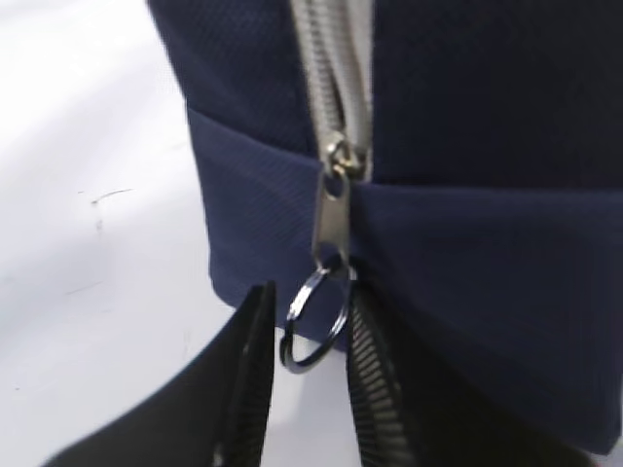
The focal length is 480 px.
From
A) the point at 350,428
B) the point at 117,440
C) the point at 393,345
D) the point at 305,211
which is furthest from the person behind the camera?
the point at 350,428

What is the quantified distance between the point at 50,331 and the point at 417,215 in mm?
167

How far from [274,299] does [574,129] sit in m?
0.07

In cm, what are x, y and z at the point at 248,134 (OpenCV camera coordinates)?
(-1.5, -1.8, 10.7)

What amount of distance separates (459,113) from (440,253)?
3.4 centimetres

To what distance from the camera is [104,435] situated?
62mm

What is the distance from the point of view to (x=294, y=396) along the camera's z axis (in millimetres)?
160

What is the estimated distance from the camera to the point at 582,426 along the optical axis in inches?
4.75

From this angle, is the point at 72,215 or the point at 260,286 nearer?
the point at 260,286

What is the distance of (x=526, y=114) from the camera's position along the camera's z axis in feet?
0.24

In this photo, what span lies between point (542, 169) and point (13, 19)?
1.860 ft

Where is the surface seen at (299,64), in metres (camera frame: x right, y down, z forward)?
(-0.003, -0.027, 0.085)

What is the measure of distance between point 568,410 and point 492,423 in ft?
0.23

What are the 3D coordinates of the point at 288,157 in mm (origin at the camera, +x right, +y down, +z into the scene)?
(-5, -13, 103)

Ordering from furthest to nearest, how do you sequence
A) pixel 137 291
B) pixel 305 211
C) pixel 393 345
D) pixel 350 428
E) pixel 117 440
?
pixel 137 291
pixel 350 428
pixel 305 211
pixel 393 345
pixel 117 440

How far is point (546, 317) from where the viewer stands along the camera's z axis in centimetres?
10.1

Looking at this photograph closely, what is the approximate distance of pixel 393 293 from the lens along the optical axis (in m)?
0.11

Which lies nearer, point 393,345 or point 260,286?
point 393,345

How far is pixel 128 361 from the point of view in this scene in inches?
6.98

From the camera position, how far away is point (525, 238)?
0.09 metres

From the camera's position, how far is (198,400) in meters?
0.07

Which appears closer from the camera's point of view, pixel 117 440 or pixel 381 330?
pixel 117 440

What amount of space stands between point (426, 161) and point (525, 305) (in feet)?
0.13
